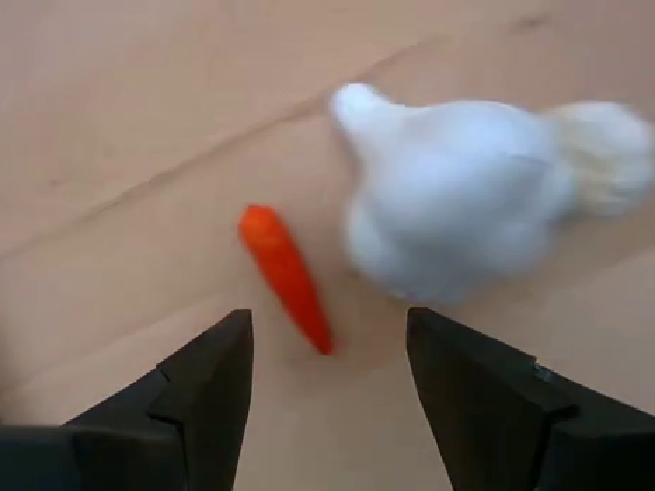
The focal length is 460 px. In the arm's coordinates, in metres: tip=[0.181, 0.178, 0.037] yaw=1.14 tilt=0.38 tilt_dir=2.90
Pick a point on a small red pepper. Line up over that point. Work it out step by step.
Small red pepper: at (285, 275)
Spot straight below the gripper: (326, 317)
Offset right in the picture: about -0.013 m
Offset up in the picture: about 0.014 m
Picture right, in the arm's axes = (cos(yaw), sin(yaw)) = (cos(1.14), sin(1.14)) = (0.418, 0.909)
Picture up, in the arm's axes = (-sin(yaw), cos(yaw)) = (-0.909, 0.418)
Move = offset right * picture right + offset up * picture up = -0.013 * (0.418, 0.909) + 0.014 * (-0.909, 0.418) = (-0.018, -0.006) m
Target = tip + move = (0.181, 0.178) + (-0.018, -0.006) = (0.163, 0.172) m
Length of the move = sqrt((-0.018)^2 + (-0.006)^2) = 0.019 m
Lined up to begin with (within 0.02 m)? 0.019 < 0.02, so yes
